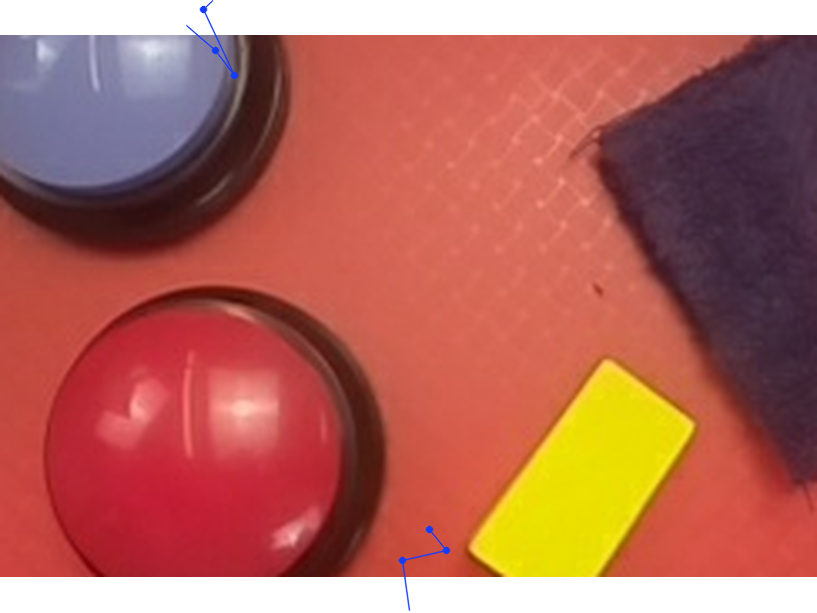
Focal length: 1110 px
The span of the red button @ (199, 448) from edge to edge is 74 millimetres.
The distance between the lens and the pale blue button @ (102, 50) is 267 millimetres.
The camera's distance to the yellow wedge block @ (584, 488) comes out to 279 millimetres.
